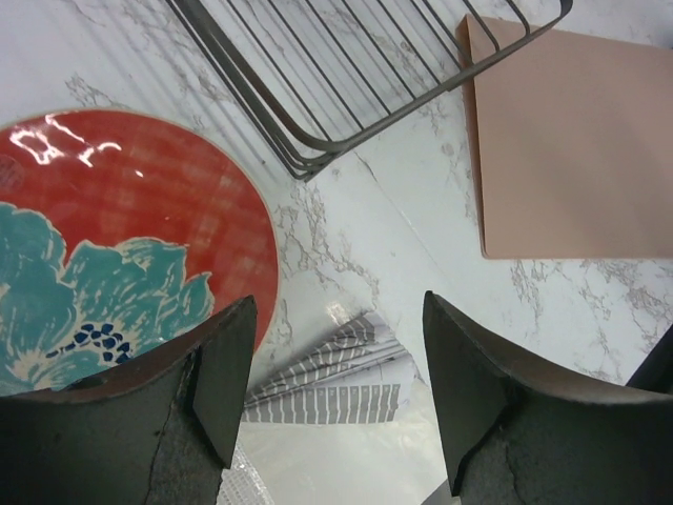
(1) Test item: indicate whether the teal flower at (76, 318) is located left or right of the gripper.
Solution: left
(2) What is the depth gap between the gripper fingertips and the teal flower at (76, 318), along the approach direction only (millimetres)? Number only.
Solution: 53
